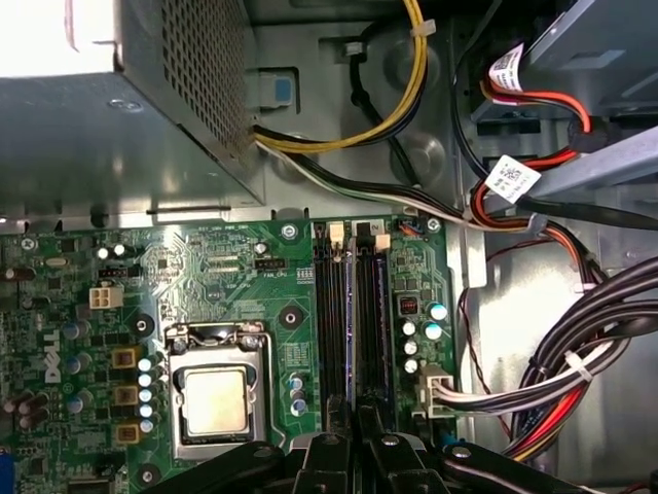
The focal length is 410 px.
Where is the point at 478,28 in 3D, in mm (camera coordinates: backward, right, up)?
(-199, 74, 111)

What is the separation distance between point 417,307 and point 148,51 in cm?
15.8

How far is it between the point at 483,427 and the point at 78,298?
0.220 metres

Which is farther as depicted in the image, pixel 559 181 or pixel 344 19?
pixel 344 19

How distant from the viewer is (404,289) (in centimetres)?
20.3

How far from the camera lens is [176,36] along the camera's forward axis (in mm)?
92

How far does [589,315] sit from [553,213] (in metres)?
0.043

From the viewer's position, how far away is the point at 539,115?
0.207 meters

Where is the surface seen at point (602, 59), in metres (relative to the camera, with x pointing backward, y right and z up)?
(-0.150, 0.102, 0.072)

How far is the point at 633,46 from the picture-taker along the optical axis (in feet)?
0.463

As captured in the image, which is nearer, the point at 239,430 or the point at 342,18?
the point at 239,430

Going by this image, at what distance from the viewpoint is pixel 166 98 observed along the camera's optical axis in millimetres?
84

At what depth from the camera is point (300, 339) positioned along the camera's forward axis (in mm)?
203

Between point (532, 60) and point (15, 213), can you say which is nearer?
point (532, 60)

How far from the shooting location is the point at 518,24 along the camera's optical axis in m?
0.148

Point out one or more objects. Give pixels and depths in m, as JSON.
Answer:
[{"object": "green motherboard", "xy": [238, 268], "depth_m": 0.205}, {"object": "processor socket", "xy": [217, 399], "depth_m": 0.197}]

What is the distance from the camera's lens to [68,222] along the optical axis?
21.4cm

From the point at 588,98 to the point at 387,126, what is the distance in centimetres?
10.2
